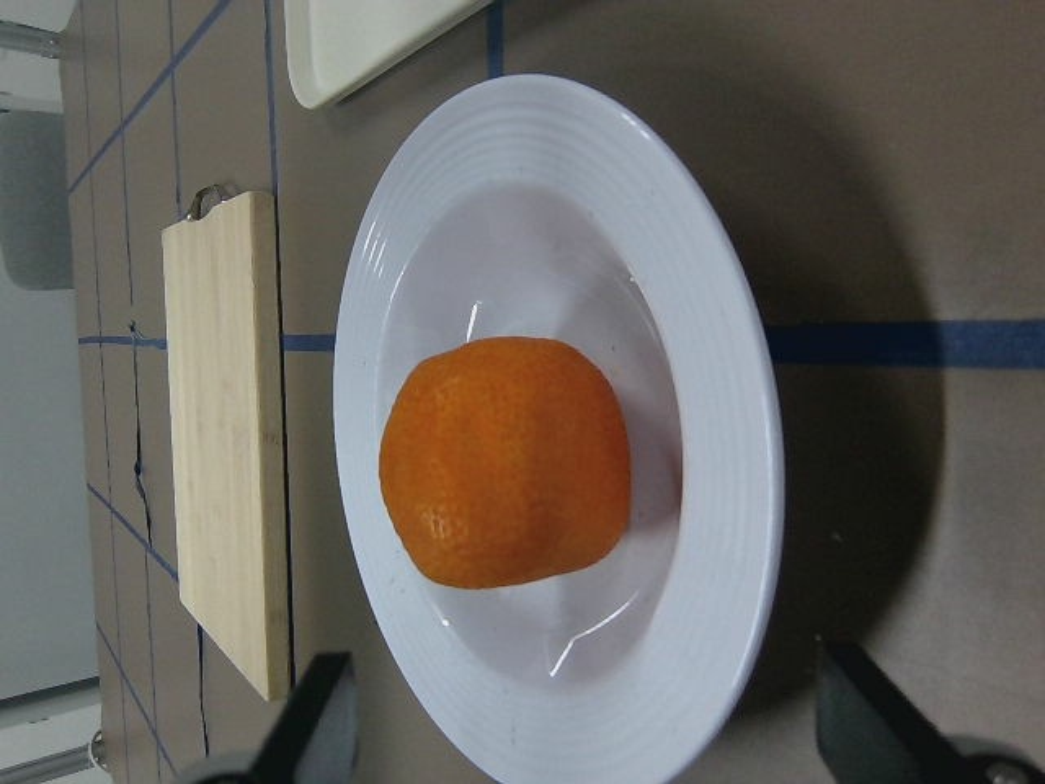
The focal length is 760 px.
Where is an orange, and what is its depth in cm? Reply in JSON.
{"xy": [506, 469], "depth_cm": 18.9}
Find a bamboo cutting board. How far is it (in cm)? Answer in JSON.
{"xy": [219, 257], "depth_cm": 52.0}
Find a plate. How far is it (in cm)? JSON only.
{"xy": [531, 211], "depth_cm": 23.4}
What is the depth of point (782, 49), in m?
0.186
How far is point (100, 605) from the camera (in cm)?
119.5
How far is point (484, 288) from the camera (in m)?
0.272
